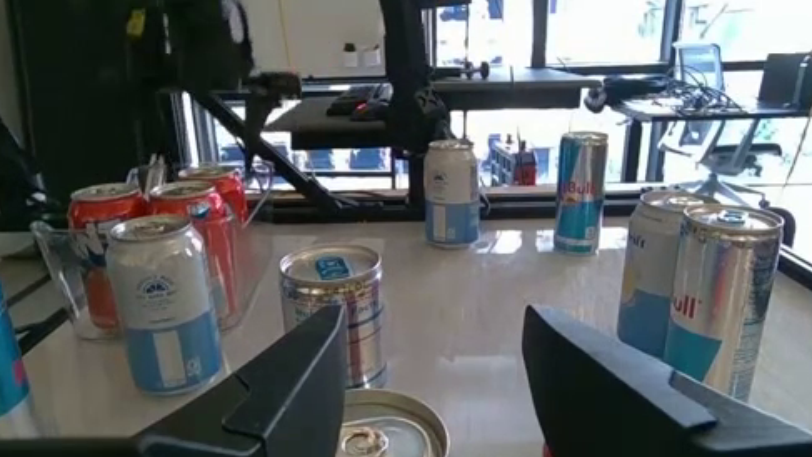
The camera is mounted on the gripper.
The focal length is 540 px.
(1) Which side of the image centre has room free of the red can at <109, 202>, right or left?
Solution: right
(2) To line the silver can at <332, 274> up vertically with the red can at <109, 202> in the picture, must the silver can at <332, 274> slide to the right?
Solution: no
